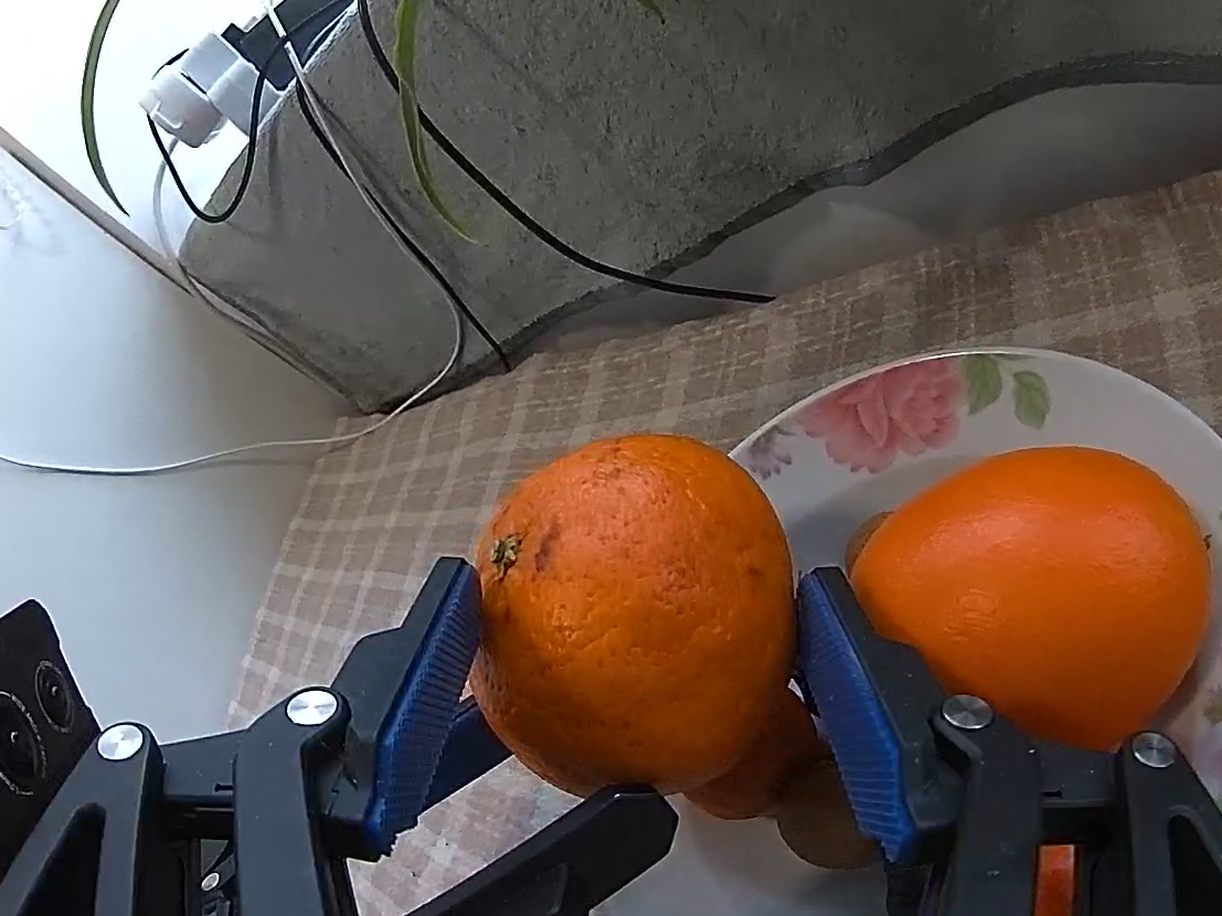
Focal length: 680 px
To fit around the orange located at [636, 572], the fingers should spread 54 mm.
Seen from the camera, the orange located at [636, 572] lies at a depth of 106 mm.
